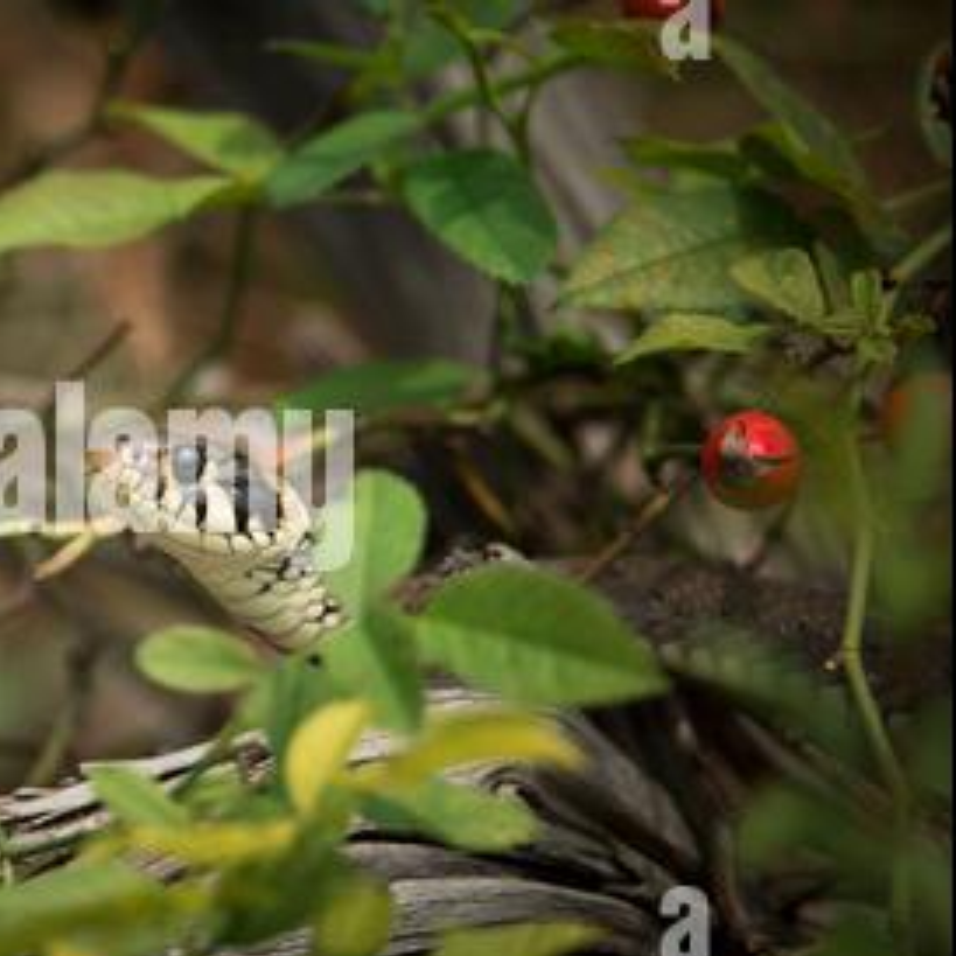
(1) Looking at the red berry located at column 751, row 460, how wide is it?
Solution: 0.014 m
(2) Which object has the greater depth, the green leaf located at column 82, row 211 or the dry wooden log located at column 435, row 884?
Solution: the green leaf
